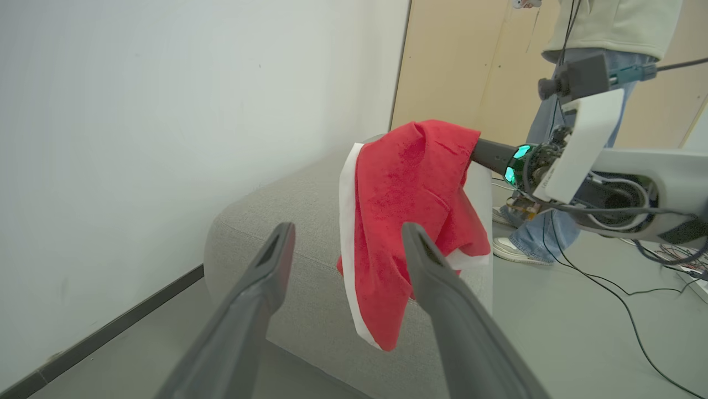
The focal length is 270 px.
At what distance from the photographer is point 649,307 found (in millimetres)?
771

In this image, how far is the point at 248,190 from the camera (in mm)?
960

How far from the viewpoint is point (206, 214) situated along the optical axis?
2.686 feet

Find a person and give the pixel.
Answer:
(608, 22)

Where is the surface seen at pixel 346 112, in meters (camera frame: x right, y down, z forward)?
(-0.040, -0.546, 1.476)

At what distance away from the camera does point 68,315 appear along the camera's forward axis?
539mm

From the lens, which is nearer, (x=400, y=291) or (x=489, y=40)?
(x=400, y=291)

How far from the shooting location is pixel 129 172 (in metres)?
0.593

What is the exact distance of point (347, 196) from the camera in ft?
0.827

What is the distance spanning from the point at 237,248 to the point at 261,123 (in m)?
0.589

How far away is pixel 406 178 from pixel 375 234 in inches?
2.23

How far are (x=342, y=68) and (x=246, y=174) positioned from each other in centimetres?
76.4

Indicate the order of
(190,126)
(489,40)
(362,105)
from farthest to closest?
(362,105) > (489,40) > (190,126)

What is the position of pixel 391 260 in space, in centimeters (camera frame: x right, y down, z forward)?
(3.0, 4.0, 21.8)

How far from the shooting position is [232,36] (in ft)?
2.408

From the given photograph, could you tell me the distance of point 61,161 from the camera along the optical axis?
0.475m

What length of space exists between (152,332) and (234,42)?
0.823 m

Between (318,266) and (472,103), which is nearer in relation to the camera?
(318,266)
